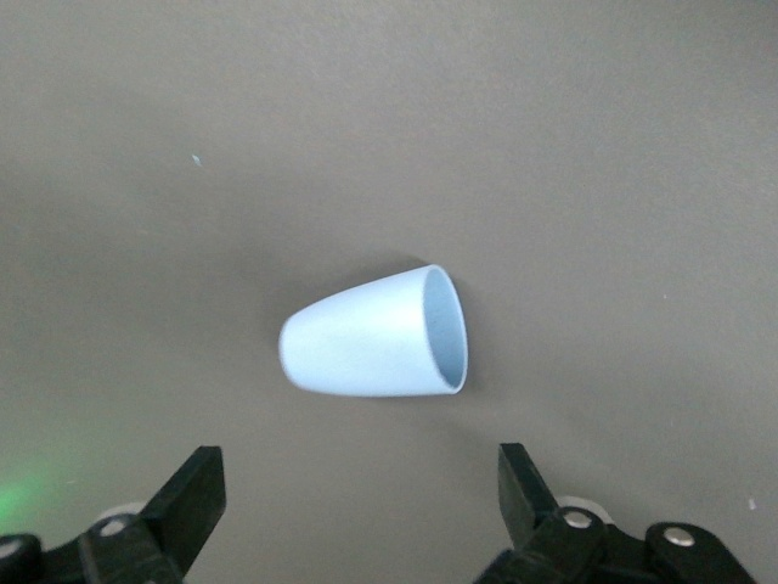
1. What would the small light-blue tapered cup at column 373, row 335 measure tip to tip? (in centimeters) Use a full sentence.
From one end to the other, the small light-blue tapered cup at column 373, row 335 is roughly 12.1 centimeters.
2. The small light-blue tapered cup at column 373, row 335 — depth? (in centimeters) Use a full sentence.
In camera coordinates, the small light-blue tapered cup at column 373, row 335 has a depth of 26.2 centimeters.
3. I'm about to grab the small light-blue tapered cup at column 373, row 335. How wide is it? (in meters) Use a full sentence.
The span of the small light-blue tapered cup at column 373, row 335 from edge to edge is 0.069 meters.
